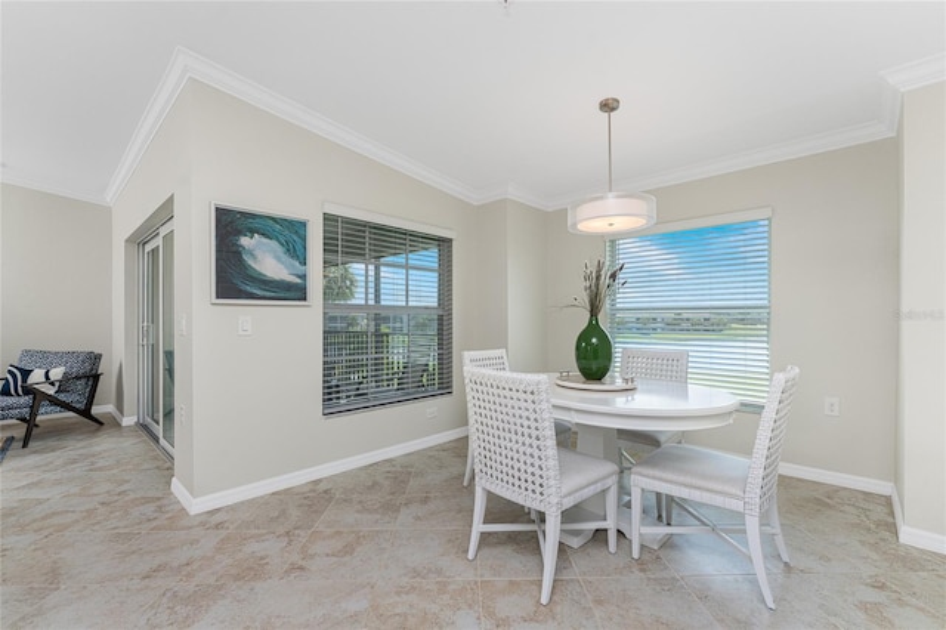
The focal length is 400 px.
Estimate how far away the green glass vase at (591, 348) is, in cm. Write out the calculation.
Edge pixels: (594, 316), (593, 380)
True span ≈ 38.3 cm
Span in the image = √((594 − 593)² + (380 − 316)²) = 64 px
Depth = focal length × true span / span in the image = 400 × 38.3 / 64 = 239.4 cm
